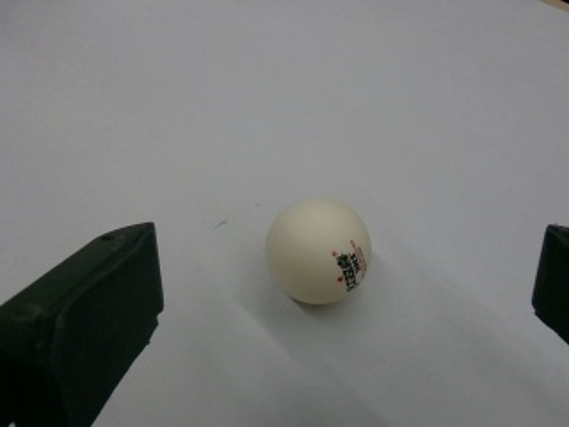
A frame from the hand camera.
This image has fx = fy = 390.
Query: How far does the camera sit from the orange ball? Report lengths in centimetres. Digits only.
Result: Not visible.
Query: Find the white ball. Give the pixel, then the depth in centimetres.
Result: (319,249), 12.7 cm
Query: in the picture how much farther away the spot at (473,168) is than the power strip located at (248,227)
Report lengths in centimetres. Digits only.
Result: No power strip in this image.
